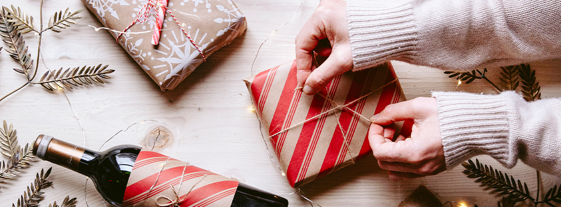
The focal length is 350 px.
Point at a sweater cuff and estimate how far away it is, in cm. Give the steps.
Pixel: (473, 126)
Edges: (432, 96), (508, 142)
Size in pixels = √((508 − 432)² + (142 − 96)²) = 89 px
Actual size ≈ 10.8 cm
Depth = focal length × actual size ÷ size in pixels = 350 × 10.8 ÷ 89 = 42.5 cm
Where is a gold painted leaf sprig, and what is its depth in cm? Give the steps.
Pixel: (75, 77)
Edges: (33, 83), (114, 70)
Size in pixels = √((114 − 33)² + (83 − 70)²) = 82 px
Actual size ≈ 12.5 cm
Depth = focal length × actual size ÷ size in pixels = 350 × 12.5 ÷ 82 = 53.4 cm
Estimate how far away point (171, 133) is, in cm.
53.7
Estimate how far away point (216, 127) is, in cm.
53.8
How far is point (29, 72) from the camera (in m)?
0.529
